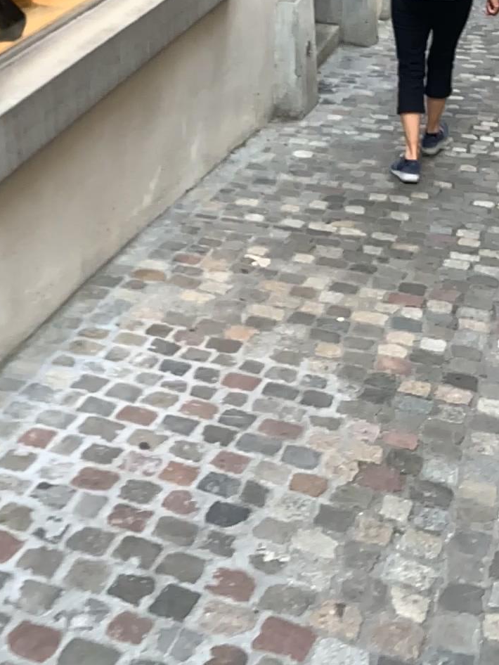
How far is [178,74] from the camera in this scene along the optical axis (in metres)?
4.26

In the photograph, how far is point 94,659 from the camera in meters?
2.13

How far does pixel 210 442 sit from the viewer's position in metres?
2.84

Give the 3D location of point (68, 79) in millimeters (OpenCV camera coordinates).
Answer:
(-520, -724, 3171)

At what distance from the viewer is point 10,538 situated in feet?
7.96

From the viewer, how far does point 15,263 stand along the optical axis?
3.07 meters

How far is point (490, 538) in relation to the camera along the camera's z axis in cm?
256

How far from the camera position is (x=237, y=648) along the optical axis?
86.3 inches

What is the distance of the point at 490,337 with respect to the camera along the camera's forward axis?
3.50 m

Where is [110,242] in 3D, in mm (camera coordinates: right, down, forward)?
(-468, -302, 3780)

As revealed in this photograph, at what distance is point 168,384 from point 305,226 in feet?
4.51

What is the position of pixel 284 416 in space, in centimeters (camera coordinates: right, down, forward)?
(9, 22, 298)

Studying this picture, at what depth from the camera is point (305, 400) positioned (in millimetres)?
3068
